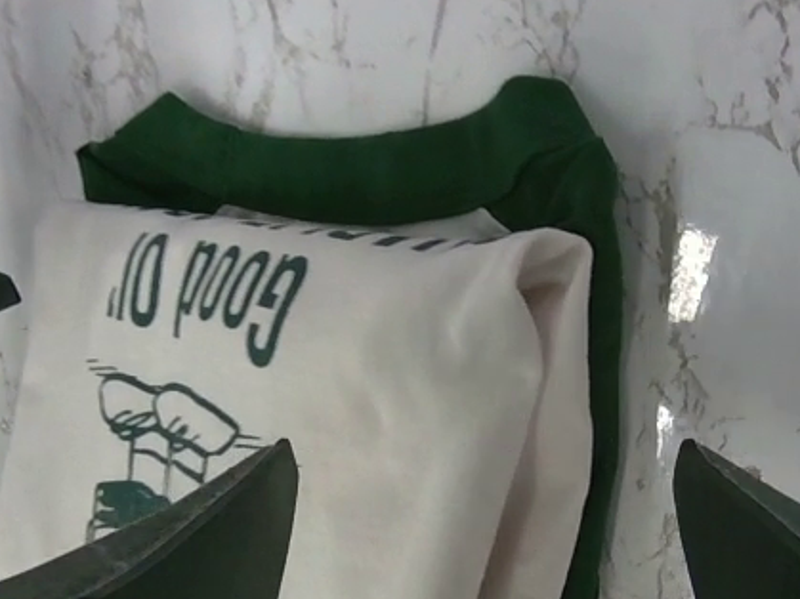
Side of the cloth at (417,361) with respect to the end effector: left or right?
Left
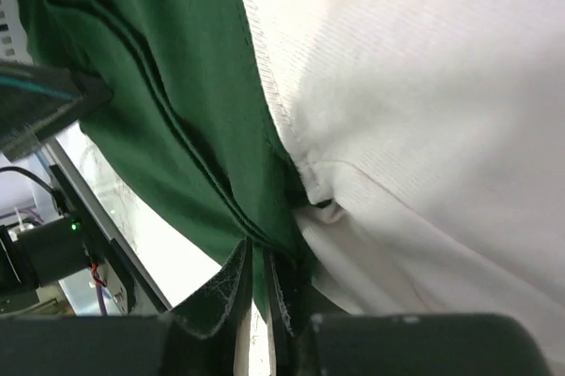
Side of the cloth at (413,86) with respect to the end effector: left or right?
Right
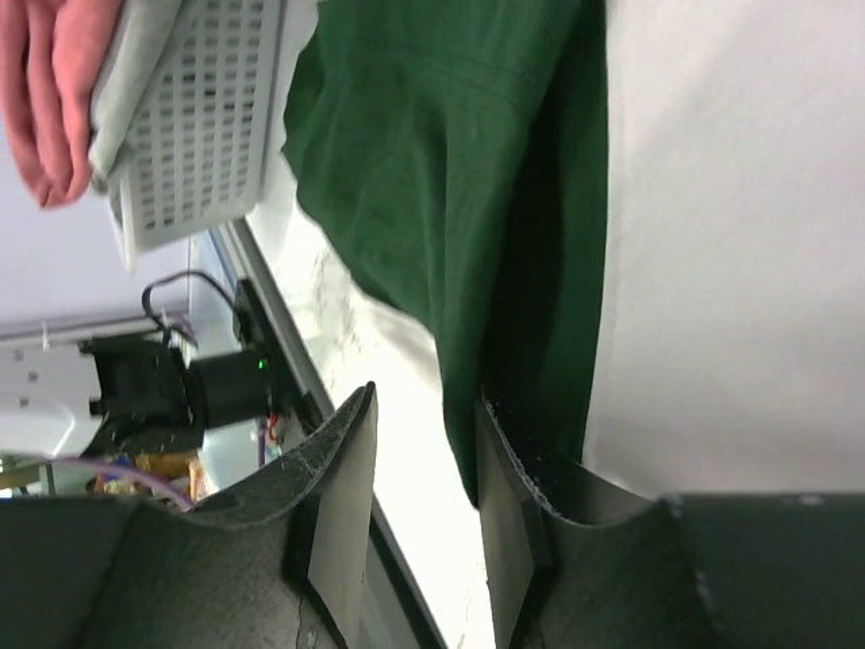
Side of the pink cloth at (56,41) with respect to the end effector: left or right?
Left
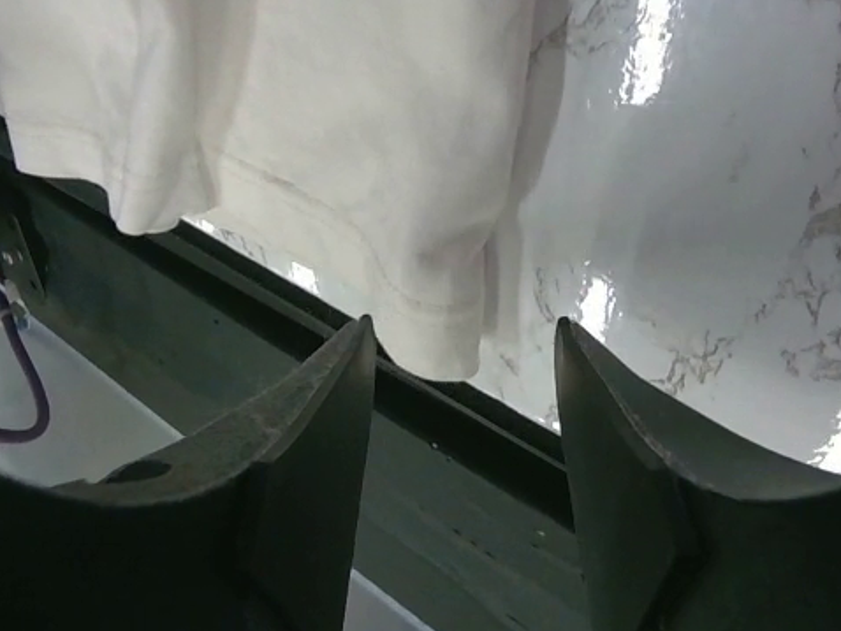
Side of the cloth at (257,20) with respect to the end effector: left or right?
Left
